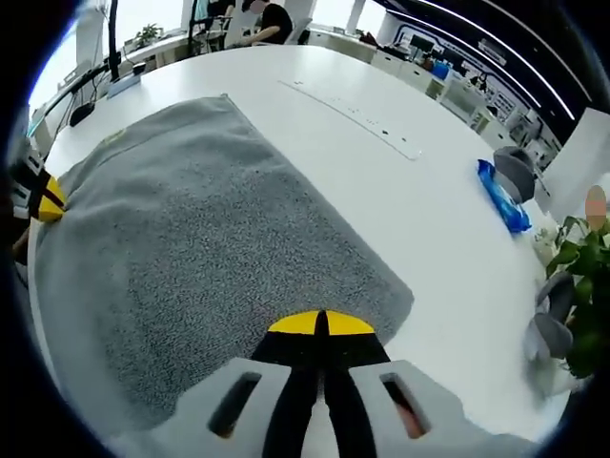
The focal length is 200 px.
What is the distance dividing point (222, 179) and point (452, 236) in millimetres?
241

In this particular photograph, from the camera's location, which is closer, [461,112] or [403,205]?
[403,205]

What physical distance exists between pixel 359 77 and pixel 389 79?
0.195 m

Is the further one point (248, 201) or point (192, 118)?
point (192, 118)

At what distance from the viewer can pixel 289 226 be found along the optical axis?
14.3cm

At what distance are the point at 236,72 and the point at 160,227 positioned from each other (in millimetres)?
391

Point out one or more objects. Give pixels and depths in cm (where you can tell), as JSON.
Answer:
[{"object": "towel", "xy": [181, 248], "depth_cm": 11.6}, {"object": "green plant", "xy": [581, 258]}, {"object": "blue packet", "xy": [502, 205]}, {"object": "grey dish", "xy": [518, 171]}]

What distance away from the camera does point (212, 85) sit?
0.894 ft

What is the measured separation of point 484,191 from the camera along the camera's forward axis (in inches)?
11.06

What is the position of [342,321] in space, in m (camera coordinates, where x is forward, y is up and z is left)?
(0.093, -0.050, -0.014)

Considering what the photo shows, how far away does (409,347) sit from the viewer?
0.388 feet

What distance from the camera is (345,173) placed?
0.656 feet

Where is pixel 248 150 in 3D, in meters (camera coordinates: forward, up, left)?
(0.179, 0.070, 0.065)

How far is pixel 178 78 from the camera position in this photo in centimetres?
29.1

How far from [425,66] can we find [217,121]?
11.576ft

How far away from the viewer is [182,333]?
0.290 feet

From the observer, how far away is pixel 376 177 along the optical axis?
0.208 m
